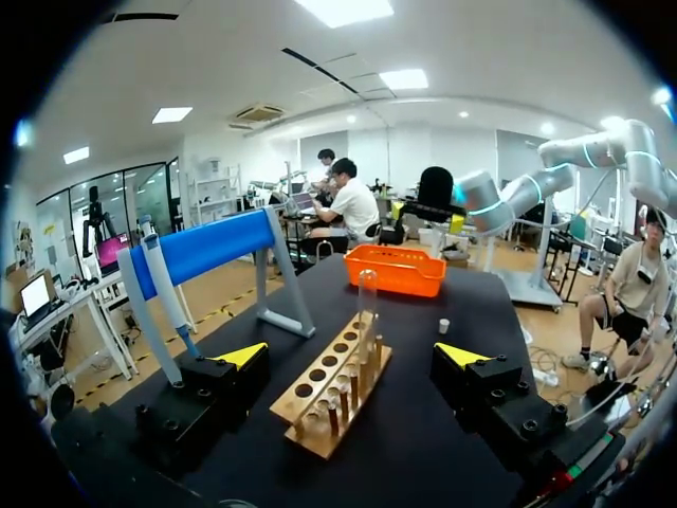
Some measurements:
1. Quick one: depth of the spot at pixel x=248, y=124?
3.72 m
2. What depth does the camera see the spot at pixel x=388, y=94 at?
2.94 m
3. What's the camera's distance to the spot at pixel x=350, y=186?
2.03 m
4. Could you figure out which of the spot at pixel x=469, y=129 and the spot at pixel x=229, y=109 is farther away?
The spot at pixel x=469, y=129
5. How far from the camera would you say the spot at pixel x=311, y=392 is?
0.25 m
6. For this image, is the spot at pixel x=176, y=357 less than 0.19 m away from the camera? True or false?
False
